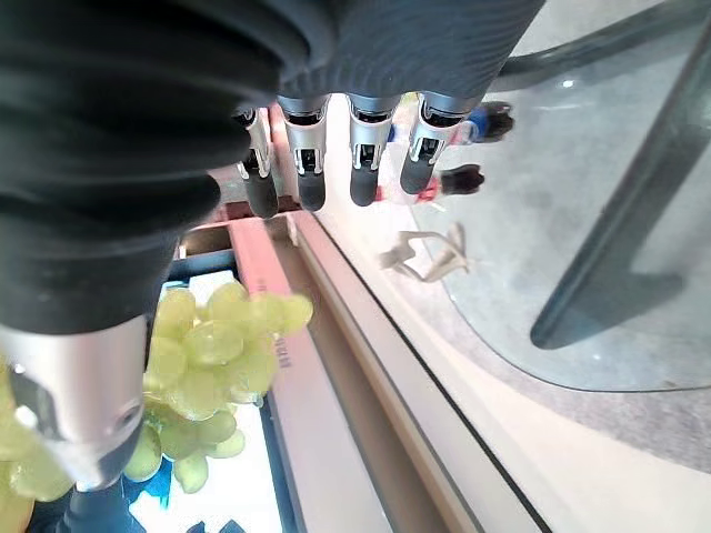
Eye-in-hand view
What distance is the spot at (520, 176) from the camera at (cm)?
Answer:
Roughly 58.8 cm from the viewpoint.
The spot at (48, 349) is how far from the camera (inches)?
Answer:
Approximately 1.9 in.
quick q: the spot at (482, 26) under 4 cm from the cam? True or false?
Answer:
false
